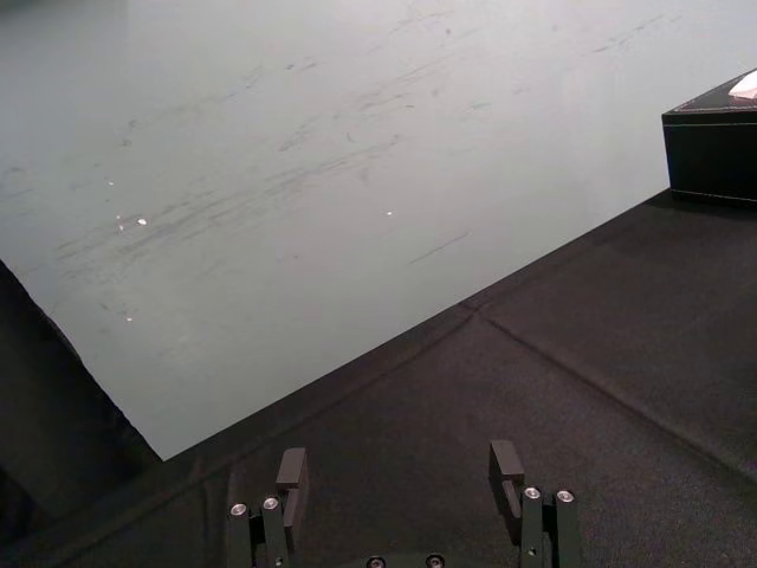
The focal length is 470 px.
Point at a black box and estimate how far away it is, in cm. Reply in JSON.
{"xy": [715, 148], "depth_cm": 46.5}
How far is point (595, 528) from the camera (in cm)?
25.9
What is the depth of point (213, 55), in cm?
60.1
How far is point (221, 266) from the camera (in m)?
0.675
